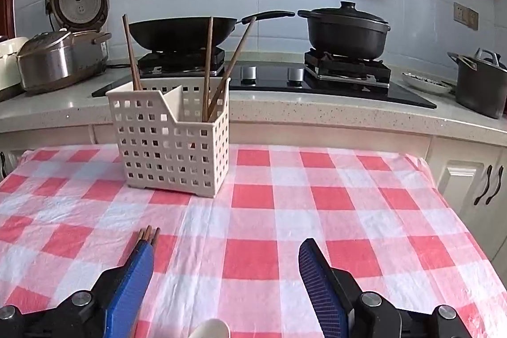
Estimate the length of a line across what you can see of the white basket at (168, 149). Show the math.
Actual size ≈ 16.2 cm
Opposite edges: (167, 78), (167, 189)
Apparent size = 189 - 78 = 111 px
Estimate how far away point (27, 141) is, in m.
0.560
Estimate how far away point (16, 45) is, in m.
0.710
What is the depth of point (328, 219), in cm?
32.7
